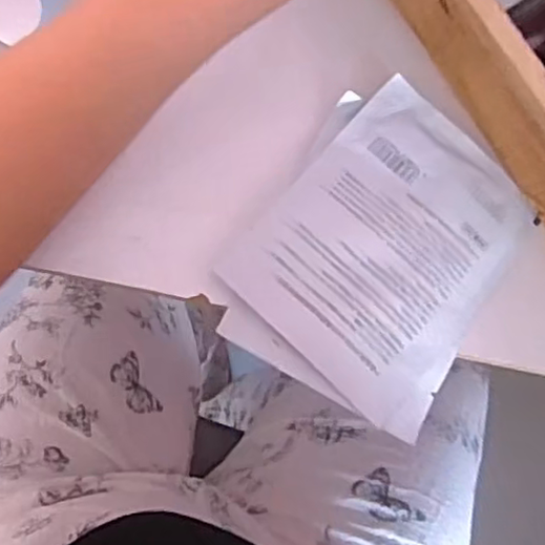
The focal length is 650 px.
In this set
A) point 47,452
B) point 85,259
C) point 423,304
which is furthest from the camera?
point 47,452

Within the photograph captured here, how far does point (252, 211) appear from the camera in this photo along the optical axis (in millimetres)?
295

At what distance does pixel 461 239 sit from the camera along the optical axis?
0.317 meters

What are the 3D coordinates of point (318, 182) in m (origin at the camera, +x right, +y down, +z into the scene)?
(0.019, -0.042, 0.303)

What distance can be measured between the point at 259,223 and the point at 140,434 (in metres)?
0.278

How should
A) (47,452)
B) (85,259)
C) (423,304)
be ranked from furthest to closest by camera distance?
(47,452), (423,304), (85,259)

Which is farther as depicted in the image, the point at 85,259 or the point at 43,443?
the point at 43,443

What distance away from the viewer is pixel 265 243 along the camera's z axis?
0.296 meters

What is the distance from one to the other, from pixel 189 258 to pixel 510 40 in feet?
0.510

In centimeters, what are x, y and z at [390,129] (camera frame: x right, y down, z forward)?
(5.2, -6.8, 31.5)

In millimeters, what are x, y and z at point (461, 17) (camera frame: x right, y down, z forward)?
(76, -108, 281)

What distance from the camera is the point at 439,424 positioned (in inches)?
23.14

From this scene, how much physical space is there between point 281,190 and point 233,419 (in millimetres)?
512

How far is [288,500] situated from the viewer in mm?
537

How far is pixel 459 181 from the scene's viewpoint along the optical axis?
1.051ft

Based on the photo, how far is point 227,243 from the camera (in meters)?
0.293

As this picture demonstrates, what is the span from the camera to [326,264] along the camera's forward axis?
30.1cm

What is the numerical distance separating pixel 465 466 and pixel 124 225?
0.409 m

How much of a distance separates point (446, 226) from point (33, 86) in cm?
19.2

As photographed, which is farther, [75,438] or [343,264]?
[75,438]

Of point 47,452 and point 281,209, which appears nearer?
point 281,209

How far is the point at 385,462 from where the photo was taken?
56.2cm

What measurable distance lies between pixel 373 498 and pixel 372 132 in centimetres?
32.9
